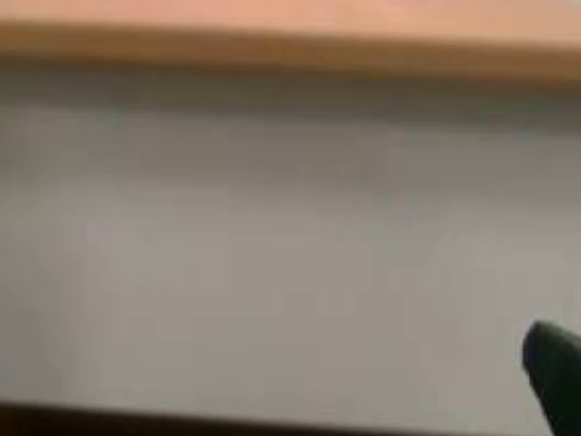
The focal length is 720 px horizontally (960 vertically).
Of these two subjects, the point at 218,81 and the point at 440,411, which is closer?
the point at 218,81

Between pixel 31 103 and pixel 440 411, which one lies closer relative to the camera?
pixel 31 103

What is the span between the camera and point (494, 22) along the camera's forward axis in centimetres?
35.8

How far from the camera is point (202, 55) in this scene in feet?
1.035

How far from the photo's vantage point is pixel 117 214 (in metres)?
0.351

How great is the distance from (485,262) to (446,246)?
0.021 m

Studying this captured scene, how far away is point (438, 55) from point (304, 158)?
0.224ft

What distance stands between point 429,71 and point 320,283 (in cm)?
9.5

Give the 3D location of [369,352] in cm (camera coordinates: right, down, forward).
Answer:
(4.0, 5.3, 38.4)

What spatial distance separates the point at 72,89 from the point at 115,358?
11.1 centimetres

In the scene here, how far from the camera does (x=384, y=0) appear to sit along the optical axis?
41.6 centimetres

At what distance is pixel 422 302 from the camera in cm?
37.8

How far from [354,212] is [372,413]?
0.288 ft

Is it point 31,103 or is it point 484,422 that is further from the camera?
point 484,422

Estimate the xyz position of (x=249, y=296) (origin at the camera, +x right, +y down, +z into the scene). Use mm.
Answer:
(-21, 30, 369)

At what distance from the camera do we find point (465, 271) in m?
0.375

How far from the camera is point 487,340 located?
1.271 feet

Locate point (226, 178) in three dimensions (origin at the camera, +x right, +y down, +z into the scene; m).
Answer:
(-0.031, -0.014, 0.351)

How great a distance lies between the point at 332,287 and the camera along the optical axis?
37.2cm

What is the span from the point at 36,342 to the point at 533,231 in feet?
0.831

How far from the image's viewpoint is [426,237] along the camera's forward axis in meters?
0.368
